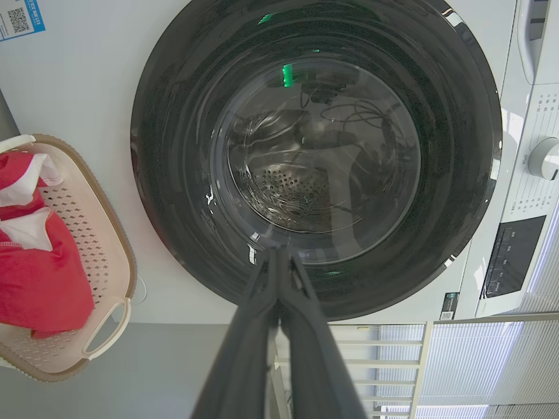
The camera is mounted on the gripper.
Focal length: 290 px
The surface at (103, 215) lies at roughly 17.0 inches from the camera.
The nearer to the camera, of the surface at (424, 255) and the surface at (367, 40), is the surface at (367, 40).
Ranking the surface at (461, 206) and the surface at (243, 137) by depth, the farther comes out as the surface at (243, 137).
